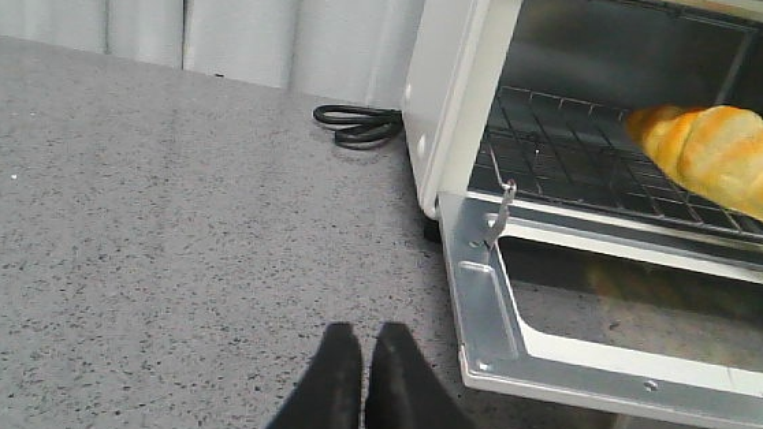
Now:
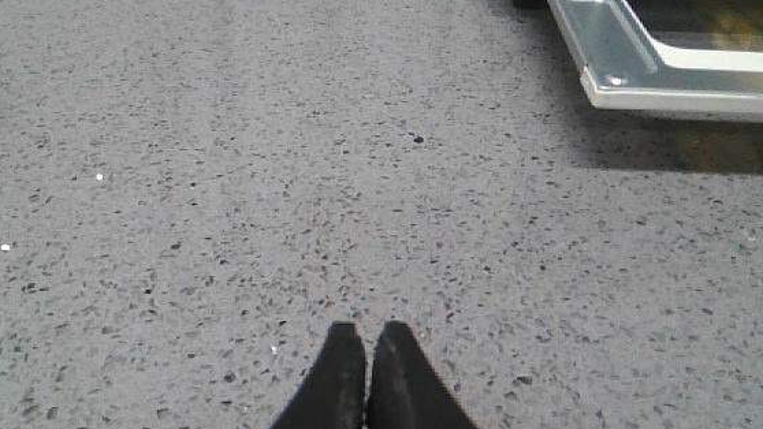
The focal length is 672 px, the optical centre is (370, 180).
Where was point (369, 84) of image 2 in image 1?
[288, 312]
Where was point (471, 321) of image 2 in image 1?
out of view
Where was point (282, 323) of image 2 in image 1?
out of view
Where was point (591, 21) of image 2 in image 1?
[475, 294]
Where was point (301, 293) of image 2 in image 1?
out of view
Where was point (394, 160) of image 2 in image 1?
hidden
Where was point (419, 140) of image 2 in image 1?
hidden
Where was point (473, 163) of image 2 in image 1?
hidden
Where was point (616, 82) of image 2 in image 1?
[483, 367]
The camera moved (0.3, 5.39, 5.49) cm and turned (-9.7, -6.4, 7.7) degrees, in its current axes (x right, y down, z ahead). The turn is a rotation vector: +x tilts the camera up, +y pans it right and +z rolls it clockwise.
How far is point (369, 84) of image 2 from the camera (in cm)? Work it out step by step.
In image 1: (288, 312)
Lens distortion: small
Without the rotation = (288, 312) rotated by (9.7, 6.4, -7.7) degrees = (375, 201)
Parallax in y = 201 - 84 = 117 px
Pixels from centre = 201 - 180 = 21 px
Depth = (focal length × move down - pixels from centre × move ahead) / parallax = (672 × 5.39 - 21 × 5.49) / 117 = (3622.08 - 115.29) / 117 = 3506.79 / 117 = 30.0 cm
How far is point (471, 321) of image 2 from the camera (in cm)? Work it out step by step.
In image 1: out of view, so can't triangulate
Depth ≈ 18.5 cm
